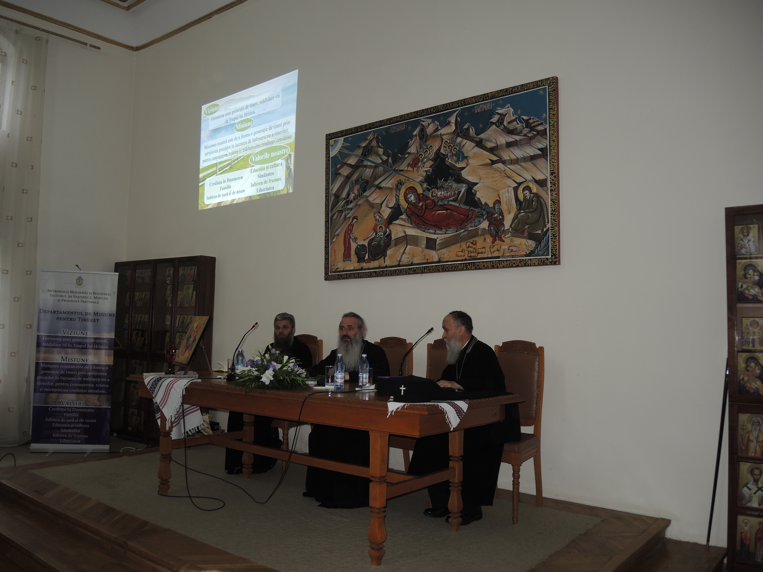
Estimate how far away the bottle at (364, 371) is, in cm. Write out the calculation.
Edges: (364, 353), (364, 388)
True size across the view ≈ 21.7 cm
Size in the image = 388 - 353 = 35 px
Focal length ≈ 620 px
Depth = focal length * true size / size in the image = 620 * 21.7 / 35 = 384.4 cm
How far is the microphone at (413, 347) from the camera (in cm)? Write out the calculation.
Edges: (431, 327), (398, 374)
True size across the view ≈ 35.6 cm
Size in the image = sqrt((431 - 398)^2 + (374 - 327)^2) = 57 px
Depth = focal length * true size / size in the image = 620 * 35.6 / 57 = 387.2 cm
